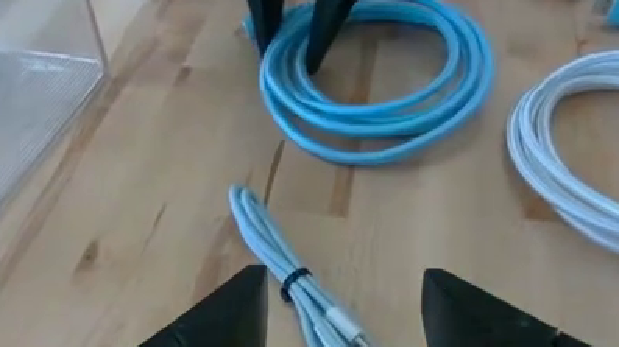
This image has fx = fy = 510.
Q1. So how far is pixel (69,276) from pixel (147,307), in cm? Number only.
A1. 5

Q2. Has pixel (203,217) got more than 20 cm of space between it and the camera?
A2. yes

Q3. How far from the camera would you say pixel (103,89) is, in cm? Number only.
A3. 34

